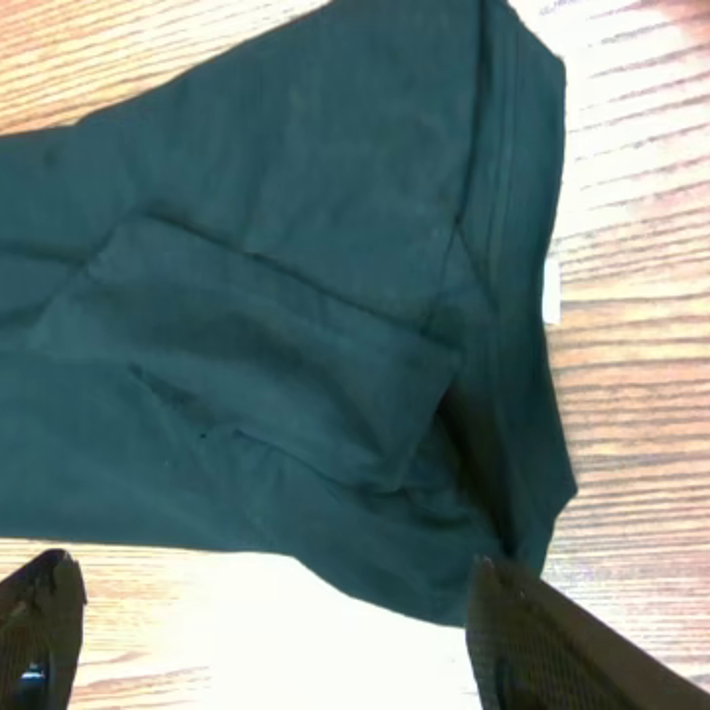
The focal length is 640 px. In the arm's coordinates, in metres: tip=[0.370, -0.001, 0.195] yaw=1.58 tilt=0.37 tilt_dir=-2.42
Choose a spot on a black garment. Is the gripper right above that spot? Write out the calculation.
Black garment: at (152, 326)
Spot straight below the gripper: (382, 370)
Error right in the image ≈ -0.104 m
Error up in the image ≈ 0.016 m
Image right, in the arm's axes = (cos(yaw), sin(yaw)) = (cos(1.58), sin(1.58)) = (-0.009, 1.000)
Image up, in the arm's axes = (-sin(yaw), cos(yaw)) = (-1.000, -0.009)
Move = error right * image right + error up * image up = -0.104 * (-0.009, 1.000) + 0.016 * (-1.000, -0.009) = (-0.015, -0.104) m
Target = tip + move = (0.370, -0.001) + (-0.015, -0.104) = (0.355, -0.105) m
Length of the move = sqrt((-0.015)^2 + (-0.104)^2) = 0.105 m
Lined up (within 0.02 m)? 0.105 >= 0.02, so no
